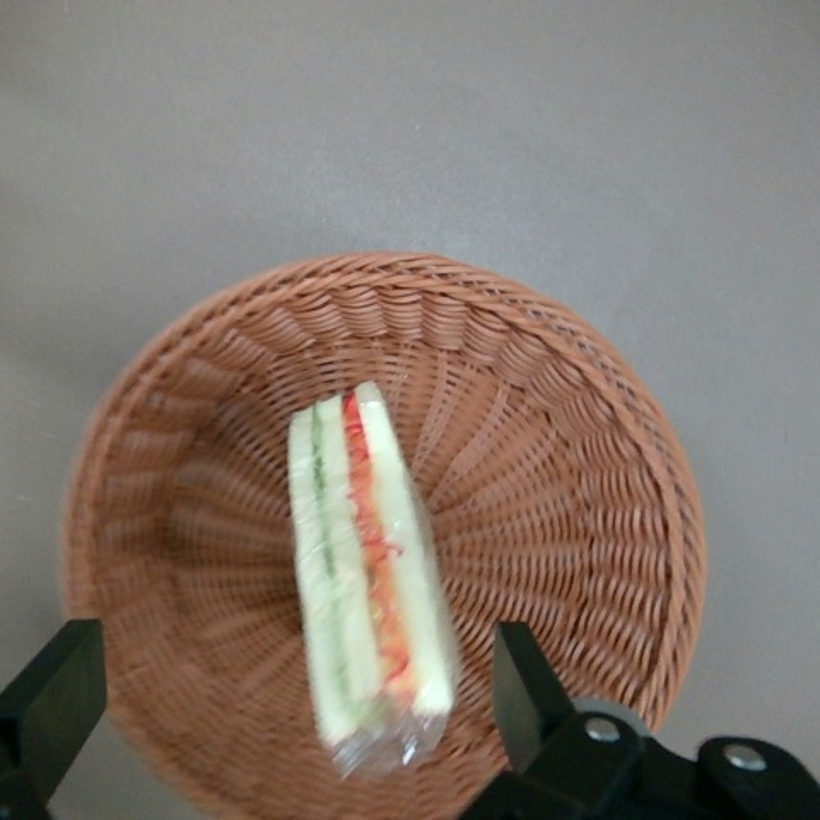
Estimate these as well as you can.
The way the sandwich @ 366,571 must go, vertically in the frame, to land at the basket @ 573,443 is up.
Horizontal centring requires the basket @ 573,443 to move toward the left.
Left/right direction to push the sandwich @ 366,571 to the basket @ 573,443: right.
